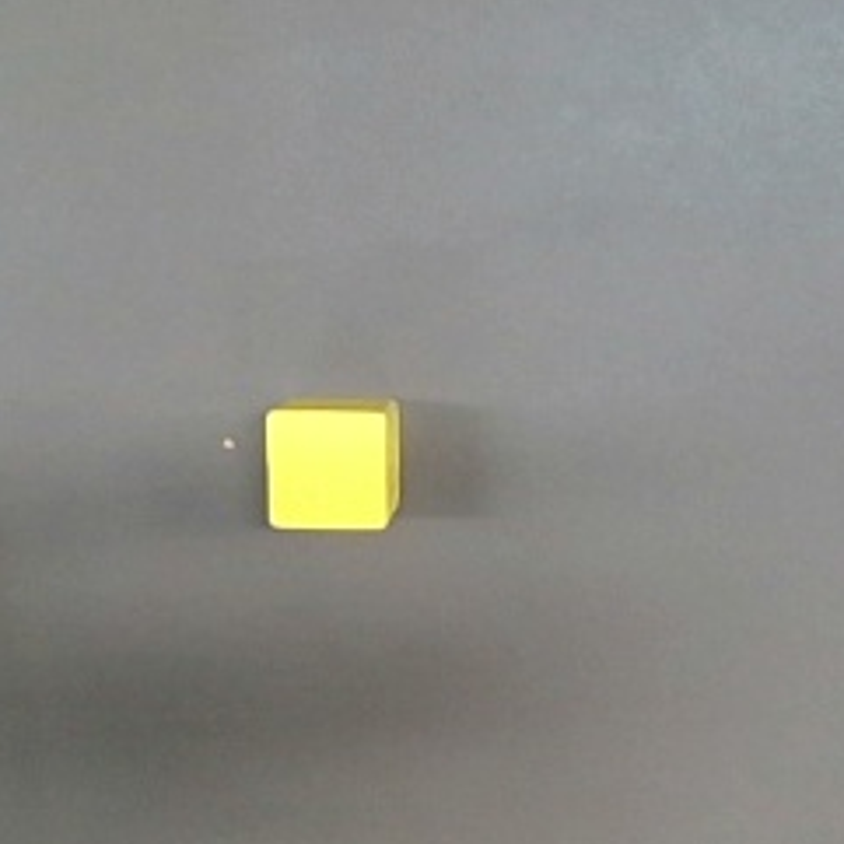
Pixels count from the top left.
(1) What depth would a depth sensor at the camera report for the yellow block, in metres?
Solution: It's roughly 0.550 meters from the lens.
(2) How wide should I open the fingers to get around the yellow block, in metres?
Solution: I'd say 0.055 meters.
